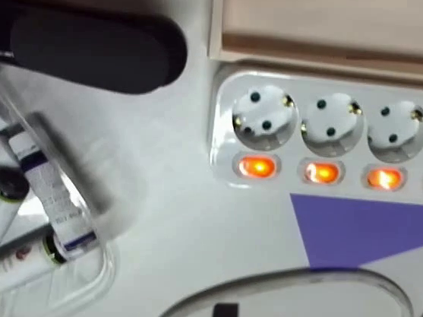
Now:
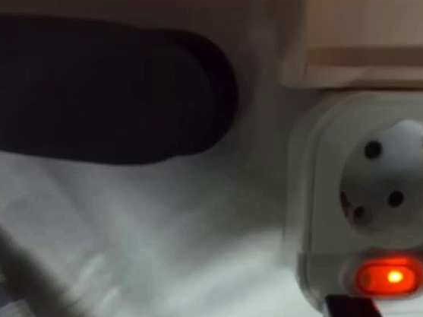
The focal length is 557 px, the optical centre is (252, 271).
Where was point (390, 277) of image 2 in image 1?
[257, 167]
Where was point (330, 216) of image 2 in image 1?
[227, 130]
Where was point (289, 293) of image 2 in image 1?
[206, 171]
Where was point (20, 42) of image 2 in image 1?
[81, 30]
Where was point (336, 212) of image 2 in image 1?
[230, 129]
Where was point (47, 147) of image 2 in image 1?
[89, 81]
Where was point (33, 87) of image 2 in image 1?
[85, 52]
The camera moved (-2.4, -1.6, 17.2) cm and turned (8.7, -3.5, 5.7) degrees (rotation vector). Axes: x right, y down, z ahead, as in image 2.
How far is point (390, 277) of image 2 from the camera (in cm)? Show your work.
Same point in image 1: (257, 167)
Lens distortion: small
With the camera's turn undone = (257, 167) rotated by (-8.7, 3.5, -5.7) degrees = (285, 251)
Shift in x = 285 - 390 = -105 px
Pixels from centre = 285 - 252 = 33 px
Depth = (focal length * move right - pixels from centre * move ahead) / shift = (557 * (-2.4) - 33 * 17.2) / (-105) = (-1336.8 - 567.6) / (-105) = -1904.4 / (-105) = 18.1 cm
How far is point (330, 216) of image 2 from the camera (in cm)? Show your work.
Same point in image 1: (227, 130)
Lens distortion: small
With the camera's turn undone = (227, 130) rotated by (-8.7, 3.5, -5.7) degrees = (252, 219)
Shift in x = 252 - 330 = -78 px
Pixels from centre = 252 - 252 = 0 px
Depth = (focal length * move right - pixels from centre * move ahead) / shift = (557 * (-2.4) - 0 * 17.2) / (-78) = (-1336.8 - 0) / (-78) = -1336.8 / (-78) = 17.1 cm
